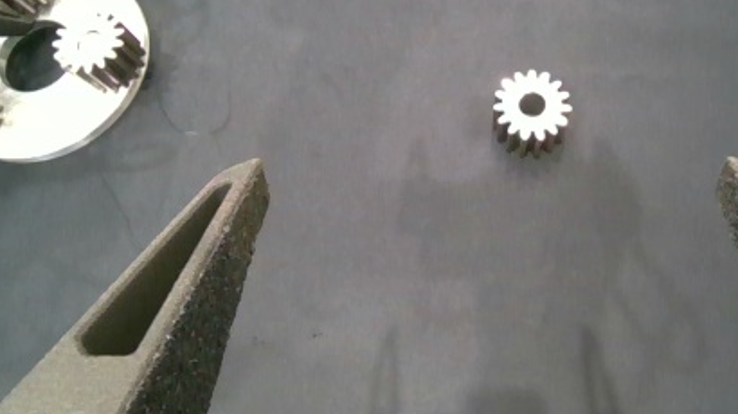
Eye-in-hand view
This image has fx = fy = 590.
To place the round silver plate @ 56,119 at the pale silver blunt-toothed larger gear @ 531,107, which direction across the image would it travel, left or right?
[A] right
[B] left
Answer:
[A]
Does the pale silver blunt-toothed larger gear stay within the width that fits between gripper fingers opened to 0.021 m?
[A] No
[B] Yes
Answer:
[A]
